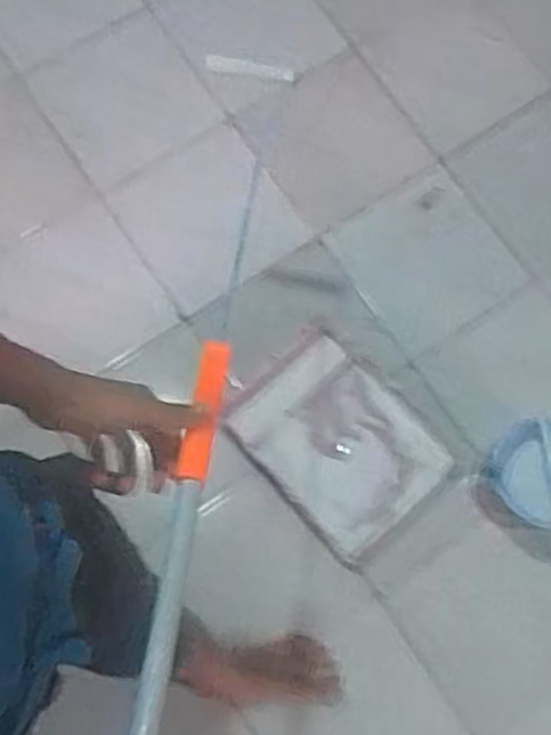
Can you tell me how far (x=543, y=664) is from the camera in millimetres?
1483

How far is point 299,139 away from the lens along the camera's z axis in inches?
71.14

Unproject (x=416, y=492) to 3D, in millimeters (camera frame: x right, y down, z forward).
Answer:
(251, 221, 1544)

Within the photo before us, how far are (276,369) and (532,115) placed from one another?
2.573 ft

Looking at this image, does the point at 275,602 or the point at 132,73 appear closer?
the point at 275,602

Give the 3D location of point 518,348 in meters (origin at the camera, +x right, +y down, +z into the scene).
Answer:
(0.462, -0.036, 1.656)

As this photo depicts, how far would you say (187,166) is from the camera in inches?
71.01

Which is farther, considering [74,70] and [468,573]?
[74,70]

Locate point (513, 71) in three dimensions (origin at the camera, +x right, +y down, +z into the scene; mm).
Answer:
(507, -629, 1858)

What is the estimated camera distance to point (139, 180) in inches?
70.33

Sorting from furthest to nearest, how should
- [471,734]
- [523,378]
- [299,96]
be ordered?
[299,96], [523,378], [471,734]

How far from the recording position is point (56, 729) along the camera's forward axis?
141.0 centimetres

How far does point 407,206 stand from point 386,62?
34.2 cm

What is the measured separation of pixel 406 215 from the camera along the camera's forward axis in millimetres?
1732

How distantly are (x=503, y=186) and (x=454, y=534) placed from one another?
696 millimetres

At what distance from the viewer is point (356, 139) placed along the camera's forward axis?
1.80 metres

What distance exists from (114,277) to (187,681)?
0.78 m

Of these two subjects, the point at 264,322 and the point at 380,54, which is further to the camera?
the point at 380,54

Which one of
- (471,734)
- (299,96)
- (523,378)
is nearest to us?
(471,734)

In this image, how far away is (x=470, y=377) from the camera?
5.383 feet

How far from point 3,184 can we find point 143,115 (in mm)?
322

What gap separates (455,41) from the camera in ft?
6.18

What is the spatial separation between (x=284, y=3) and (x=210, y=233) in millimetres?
540
